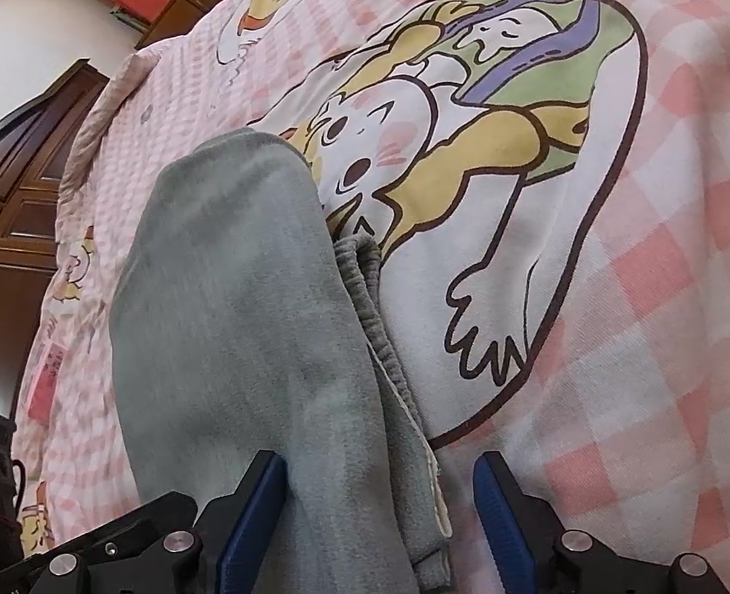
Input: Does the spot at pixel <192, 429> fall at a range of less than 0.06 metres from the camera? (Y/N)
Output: N.
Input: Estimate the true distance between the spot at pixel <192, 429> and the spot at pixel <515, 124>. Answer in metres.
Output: Approximately 0.158 metres.
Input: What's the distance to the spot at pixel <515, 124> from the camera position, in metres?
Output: Roughly 0.130 metres.
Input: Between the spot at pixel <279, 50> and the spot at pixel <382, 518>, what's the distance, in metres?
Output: It's about 0.467 metres.
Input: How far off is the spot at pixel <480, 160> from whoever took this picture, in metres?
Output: Around 0.134 metres.
